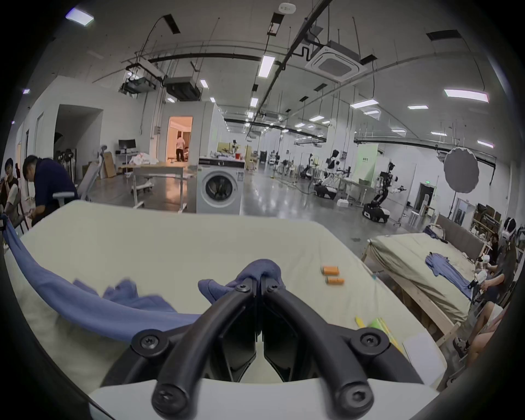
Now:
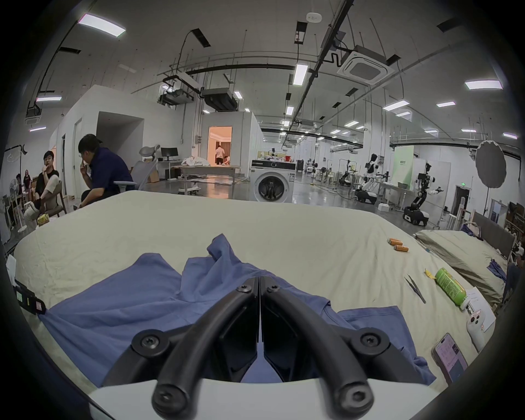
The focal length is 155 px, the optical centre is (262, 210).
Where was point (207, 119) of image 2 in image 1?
[168, 109]
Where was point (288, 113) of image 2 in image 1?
[252, 104]
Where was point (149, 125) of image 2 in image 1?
[108, 117]
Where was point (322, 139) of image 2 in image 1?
[287, 131]
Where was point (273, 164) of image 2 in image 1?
[220, 162]
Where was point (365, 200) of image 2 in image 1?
[324, 195]
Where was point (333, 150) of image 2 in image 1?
[297, 143]
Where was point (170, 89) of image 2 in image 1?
[133, 76]
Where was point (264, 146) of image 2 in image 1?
[227, 137]
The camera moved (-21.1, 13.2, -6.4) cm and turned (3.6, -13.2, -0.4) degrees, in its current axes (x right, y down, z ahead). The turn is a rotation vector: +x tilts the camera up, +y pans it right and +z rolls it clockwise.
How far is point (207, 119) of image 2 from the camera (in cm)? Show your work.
Match in image 1: (168, 109)
Lens distortion: too large to triangulate
Depth by eye ≈ 618.6 cm
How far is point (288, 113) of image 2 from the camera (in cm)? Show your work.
Match in image 1: (252, 104)
Lens distortion: too large to triangulate
Depth by eye ≈ 678.1 cm
